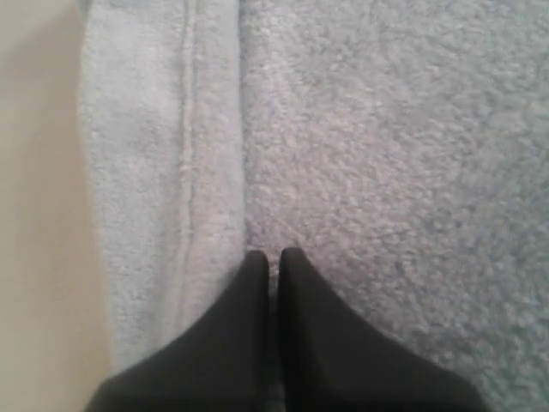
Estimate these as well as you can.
Input: Quick one: depth of point [547, 67]? [inches] Digits only.
Output: 4.7
Input: What's the difference between how far point [22, 184] is and how far point [297, 99] is from the camera? [inches] Digits only.
Output: 1.9
Input: How far is point [315, 159] from me, looking through this camera? [inches] Digits only.
Output: 5.5
Input: Please determine whether point [80, 388] is closer to the camera than point [359, 247]. Answer yes or no.
Output: no
Input: Along the viewing direction, how far away is point [325, 176]? [inches] Digits only.
Output: 5.3
